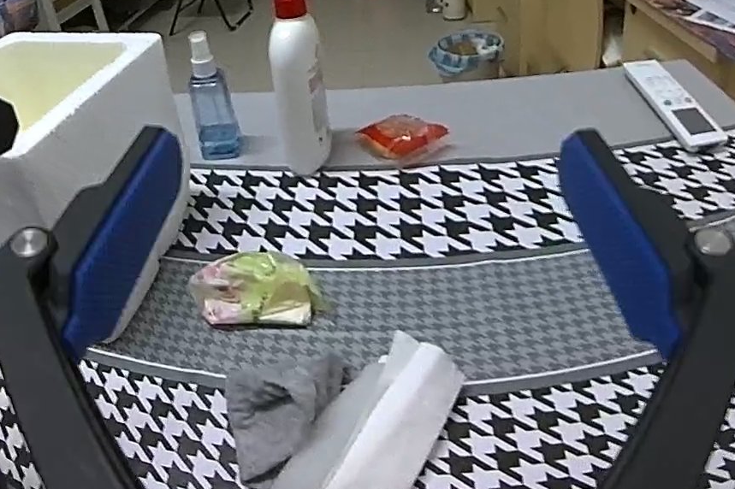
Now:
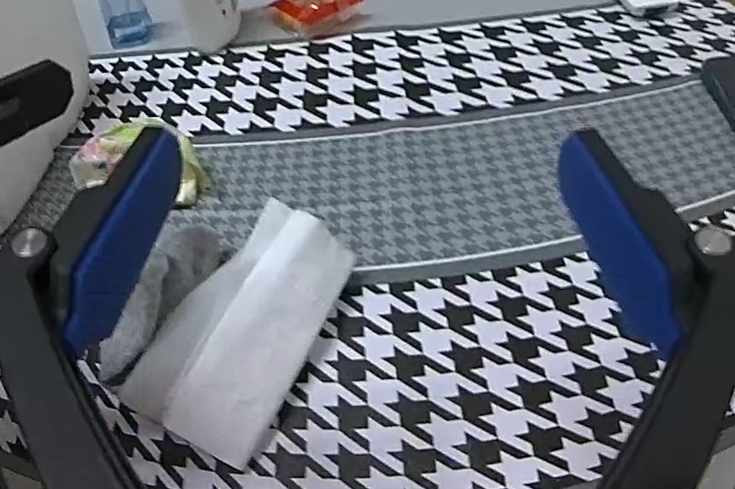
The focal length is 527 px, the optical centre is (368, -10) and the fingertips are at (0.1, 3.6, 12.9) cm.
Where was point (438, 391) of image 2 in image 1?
[530, 477]
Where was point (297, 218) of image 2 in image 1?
[424, 350]
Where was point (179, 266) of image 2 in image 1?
[319, 388]
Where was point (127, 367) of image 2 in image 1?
[271, 469]
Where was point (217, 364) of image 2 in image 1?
[362, 468]
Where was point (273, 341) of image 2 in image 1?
[404, 447]
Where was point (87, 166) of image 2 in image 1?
[207, 287]
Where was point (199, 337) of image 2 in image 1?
[345, 446]
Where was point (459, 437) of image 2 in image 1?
out of view
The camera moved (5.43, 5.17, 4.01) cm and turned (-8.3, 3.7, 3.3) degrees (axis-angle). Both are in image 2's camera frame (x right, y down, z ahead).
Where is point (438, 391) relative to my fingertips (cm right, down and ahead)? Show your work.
Match in image 1: (530, 477)
Lens distortion: too large to triangulate
Depth by eye ≈ 16.4 cm
Right of the camera ≈ 2.8 cm
Down from the camera ≈ 16.1 cm
Offset = (right, down, depth) - fingertips = (2.8, 16.1, 16.4) - (0.1, 3.6, 12.9) = (2.7, 12.5, 3.5) cm
Between the fingers? no
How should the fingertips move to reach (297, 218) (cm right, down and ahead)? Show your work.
Match in image 1: (424, 350)
Lens distortion: too large to triangulate
Depth by eye ≈ 21.0 cm
Right of the camera ≈ -3.1 cm
Down from the camera ≈ 9.8 cm
Offset = (right, down, depth) - fingertips = (-3.1, 9.8, 21.0) - (0.1, 3.6, 12.9) = (-3.2, 6.2, 8.1) cm
Between the fingers? no
